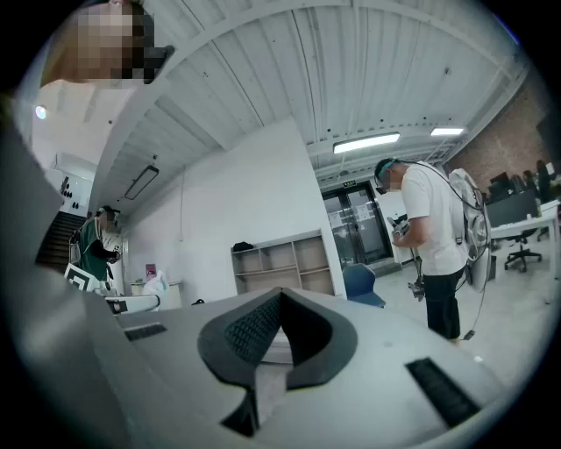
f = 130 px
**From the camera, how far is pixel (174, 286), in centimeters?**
About 136.9 centimeters.

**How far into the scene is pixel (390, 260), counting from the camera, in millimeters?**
Estimated at 2943 millimeters.

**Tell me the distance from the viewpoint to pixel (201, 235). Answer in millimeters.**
Close to 1532 millimeters.

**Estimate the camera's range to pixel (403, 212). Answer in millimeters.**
Approximately 2974 millimeters.

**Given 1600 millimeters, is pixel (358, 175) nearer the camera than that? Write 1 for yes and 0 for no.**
0

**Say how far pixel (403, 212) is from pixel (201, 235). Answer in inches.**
It comes to 187.7 inches.

